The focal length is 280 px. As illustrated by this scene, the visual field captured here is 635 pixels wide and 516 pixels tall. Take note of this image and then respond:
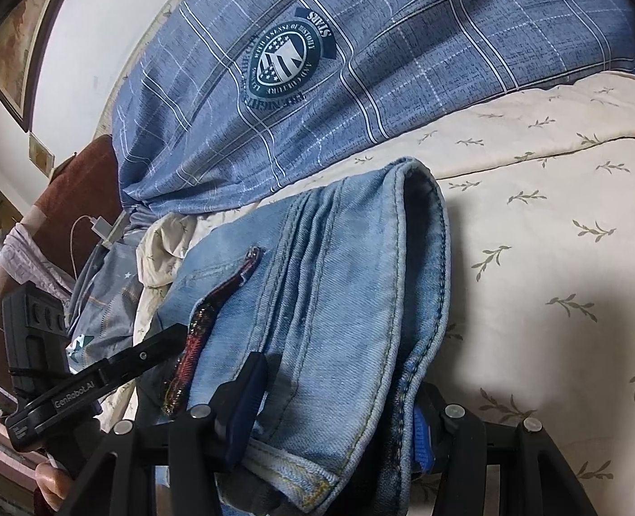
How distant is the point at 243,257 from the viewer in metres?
0.167

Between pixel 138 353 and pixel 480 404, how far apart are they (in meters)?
0.194

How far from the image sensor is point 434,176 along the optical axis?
19.8 centimetres

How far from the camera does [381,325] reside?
0.098 metres

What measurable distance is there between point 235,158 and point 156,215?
258 millimetres

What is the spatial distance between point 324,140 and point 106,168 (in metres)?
0.959

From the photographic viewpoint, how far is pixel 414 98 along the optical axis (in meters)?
0.246

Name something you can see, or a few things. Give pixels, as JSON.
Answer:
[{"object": "white charger cable", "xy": [98, 225]}]

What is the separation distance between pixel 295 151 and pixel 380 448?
0.344m

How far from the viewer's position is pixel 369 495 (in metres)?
0.071

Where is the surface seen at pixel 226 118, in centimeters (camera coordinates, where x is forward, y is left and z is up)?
(35.3, 13.3, 20.6)

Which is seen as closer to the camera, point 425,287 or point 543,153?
point 425,287

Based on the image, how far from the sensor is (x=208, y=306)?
15.6 centimetres

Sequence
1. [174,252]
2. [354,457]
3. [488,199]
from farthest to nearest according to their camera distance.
1. [174,252]
2. [488,199]
3. [354,457]

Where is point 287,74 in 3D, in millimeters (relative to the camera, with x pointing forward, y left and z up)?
(297, 39, 237)

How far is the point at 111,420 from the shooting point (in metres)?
0.283

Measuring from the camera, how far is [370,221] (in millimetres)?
123

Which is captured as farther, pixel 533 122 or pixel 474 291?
pixel 533 122
